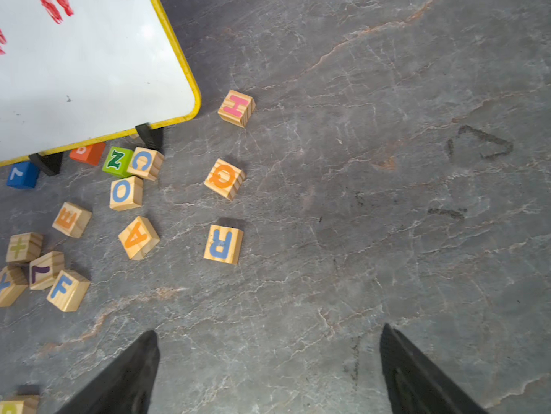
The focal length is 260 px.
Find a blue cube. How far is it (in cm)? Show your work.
Location: (23, 175)
Edges: (20, 188), (26, 161)
Apparent size = sqrt((26 - 20)^2 + (188 - 161)^2) = 28 px
Physical size ≈ 3.3 cm
Distance = focal length * physical size / apparent size = 260 * 3.3 / 28 = 30.6 cm
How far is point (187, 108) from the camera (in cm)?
26.8
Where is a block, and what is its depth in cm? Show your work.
Location: (72, 220)
Edges: (59, 213), (85, 227)
Apparent size = sqrt((85 - 59)^2 + (227 - 213)^2) = 30 px
Physical size ≈ 3.3 cm
Distance = focal length * physical size / apparent size = 260 * 3.3 / 30 = 28.6 cm
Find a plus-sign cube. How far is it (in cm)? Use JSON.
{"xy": [23, 249], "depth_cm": 29.0}
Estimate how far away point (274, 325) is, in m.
0.221
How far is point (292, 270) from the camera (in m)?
0.230
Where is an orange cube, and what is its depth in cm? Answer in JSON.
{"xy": [89, 153], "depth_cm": 30.8}
